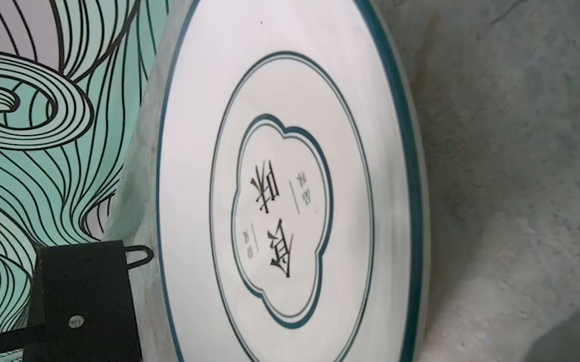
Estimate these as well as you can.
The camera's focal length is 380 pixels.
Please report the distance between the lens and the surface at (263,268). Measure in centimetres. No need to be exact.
Around 18 cm.
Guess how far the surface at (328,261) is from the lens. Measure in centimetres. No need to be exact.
Around 14 cm.
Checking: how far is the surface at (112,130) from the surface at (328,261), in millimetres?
Around 384 mm.
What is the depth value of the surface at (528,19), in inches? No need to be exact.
Around 3 in.
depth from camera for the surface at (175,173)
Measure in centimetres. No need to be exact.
Around 25 cm.
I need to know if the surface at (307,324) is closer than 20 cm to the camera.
Yep.
